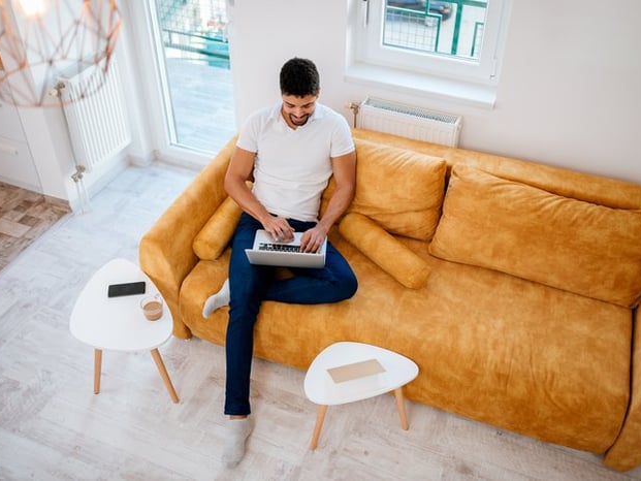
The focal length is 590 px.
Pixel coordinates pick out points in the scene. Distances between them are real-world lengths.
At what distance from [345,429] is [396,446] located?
0.20m

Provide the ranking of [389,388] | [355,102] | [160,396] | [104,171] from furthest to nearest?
[104,171], [355,102], [160,396], [389,388]

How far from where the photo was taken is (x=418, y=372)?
7.03 feet

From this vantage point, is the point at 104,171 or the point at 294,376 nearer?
the point at 294,376

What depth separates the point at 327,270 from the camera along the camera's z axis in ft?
7.37

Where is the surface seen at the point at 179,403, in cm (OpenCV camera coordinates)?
(-56, 64, 235)

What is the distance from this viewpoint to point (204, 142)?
362 centimetres

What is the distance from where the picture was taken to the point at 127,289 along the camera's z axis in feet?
7.40

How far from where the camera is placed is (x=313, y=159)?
2.42m

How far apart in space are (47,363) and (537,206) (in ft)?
6.86

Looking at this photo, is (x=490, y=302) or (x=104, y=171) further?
(x=104, y=171)

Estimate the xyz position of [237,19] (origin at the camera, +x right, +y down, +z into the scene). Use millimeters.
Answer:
(-399, -1071, 2864)

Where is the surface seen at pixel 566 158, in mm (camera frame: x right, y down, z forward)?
(1093, -365, 2609)

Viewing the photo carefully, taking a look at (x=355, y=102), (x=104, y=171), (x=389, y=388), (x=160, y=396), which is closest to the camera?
(x=389, y=388)

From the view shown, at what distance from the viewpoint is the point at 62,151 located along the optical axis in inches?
122

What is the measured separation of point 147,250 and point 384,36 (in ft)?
4.97

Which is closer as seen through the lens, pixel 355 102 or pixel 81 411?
pixel 81 411

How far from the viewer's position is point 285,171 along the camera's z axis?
2.45m

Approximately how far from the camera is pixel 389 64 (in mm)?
2874

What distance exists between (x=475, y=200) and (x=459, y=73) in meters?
0.73

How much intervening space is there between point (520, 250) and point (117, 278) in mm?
1590

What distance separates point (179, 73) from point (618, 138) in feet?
7.87

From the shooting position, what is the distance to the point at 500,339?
7.02 feet
